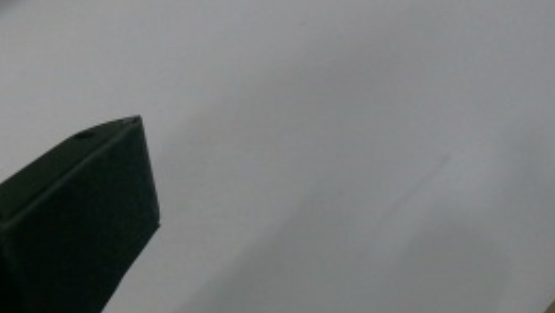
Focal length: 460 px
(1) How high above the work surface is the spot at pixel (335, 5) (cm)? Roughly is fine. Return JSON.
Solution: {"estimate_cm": 0}
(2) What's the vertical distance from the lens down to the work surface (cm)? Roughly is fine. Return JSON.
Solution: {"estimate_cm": 12}
